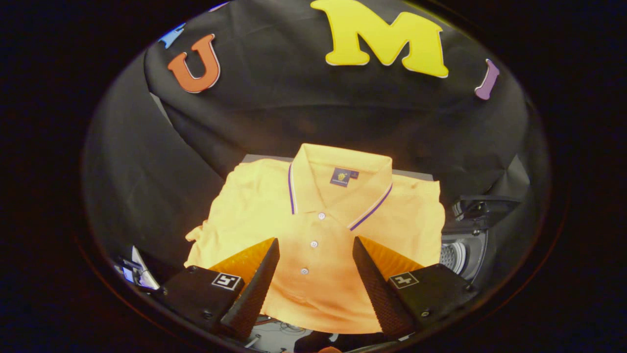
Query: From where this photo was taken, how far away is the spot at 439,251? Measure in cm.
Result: Roughly 16.0 cm from the viewpoint.
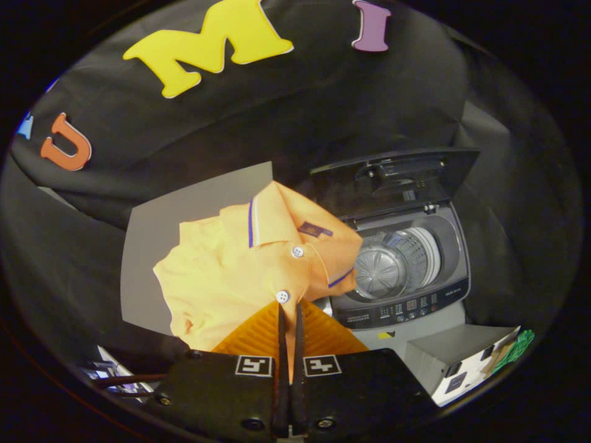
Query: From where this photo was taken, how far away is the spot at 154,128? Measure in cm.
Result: Roughly 36.4 cm from the viewpoint.
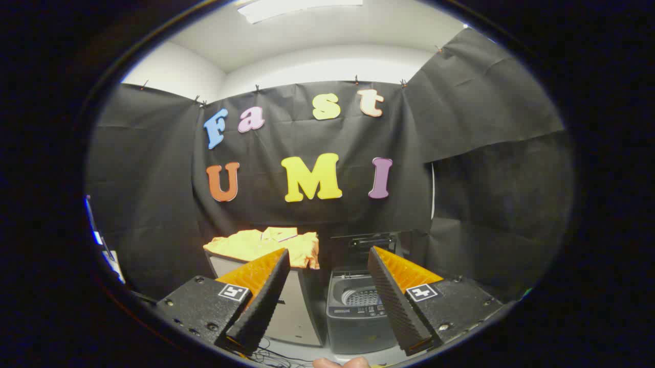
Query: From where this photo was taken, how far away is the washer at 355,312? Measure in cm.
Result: Roughly 42.6 cm from the viewpoint.
